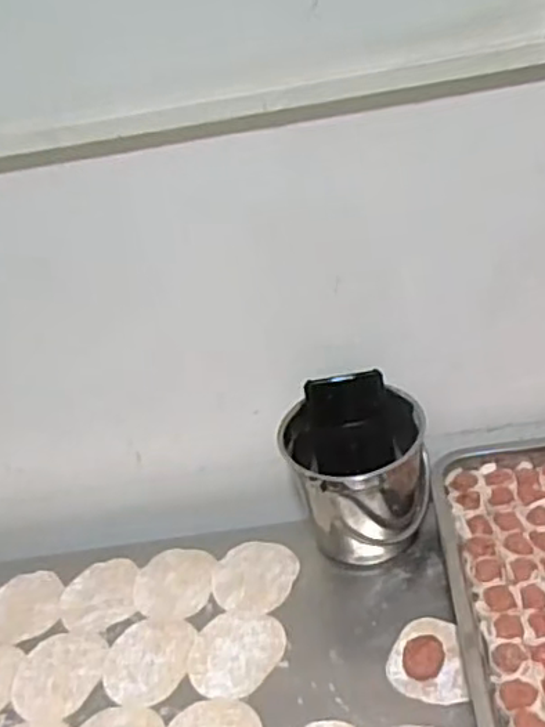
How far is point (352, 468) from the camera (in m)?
0.71
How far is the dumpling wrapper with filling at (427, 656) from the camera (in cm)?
66.3
